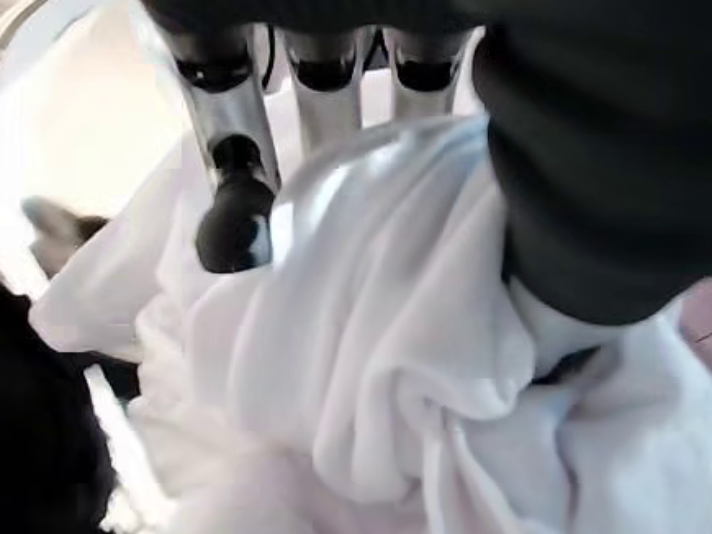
depth of the surface at 554,533
Report lengths in inches. A rough figure will do. Write numbers in words.
=> Three inches.
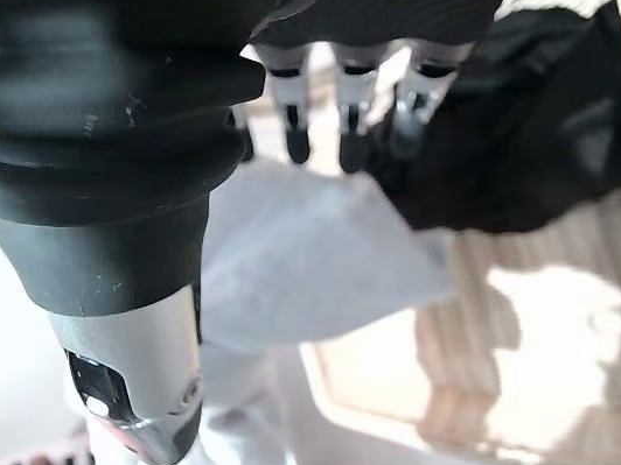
depth of the surface at 539,67
Report lengths in inches. A rough figure will do. Write numbers in words.
=> Eleven inches.
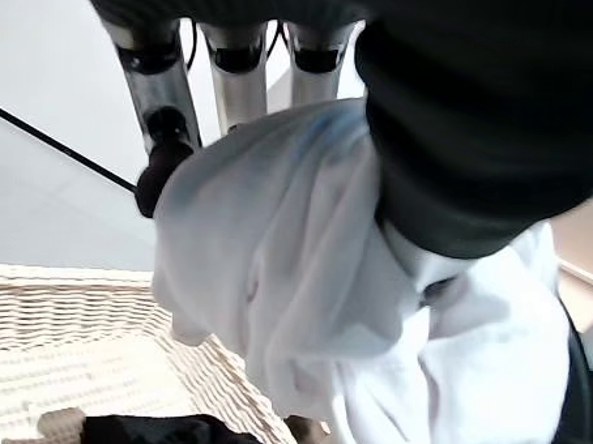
depth of the surface at 208,21
Report lengths in inches. A rough figure will do. Write numbers in words.
=> Three inches.
